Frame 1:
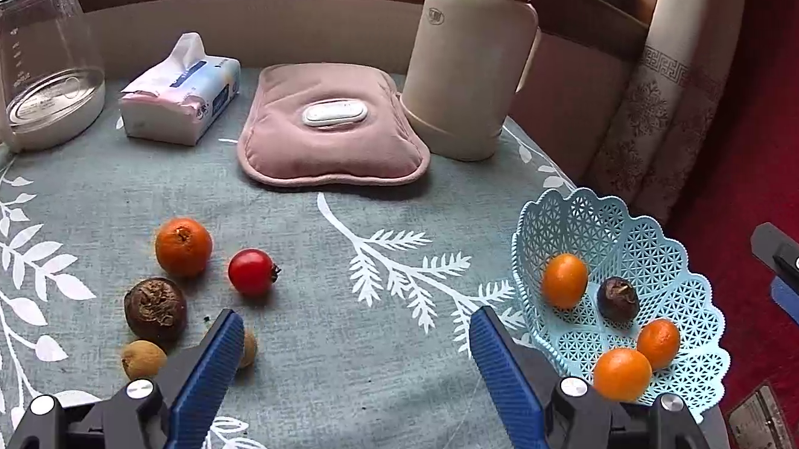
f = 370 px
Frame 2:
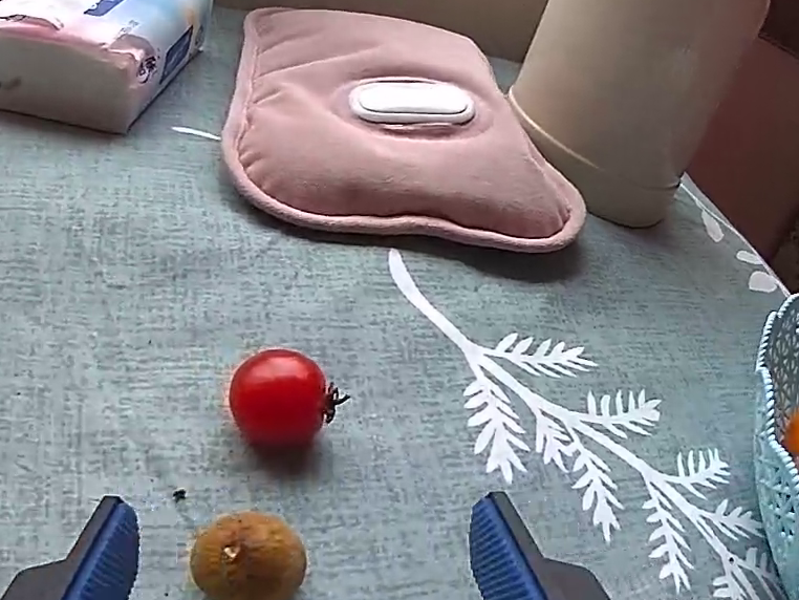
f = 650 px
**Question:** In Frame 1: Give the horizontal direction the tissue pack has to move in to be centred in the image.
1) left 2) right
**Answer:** 2

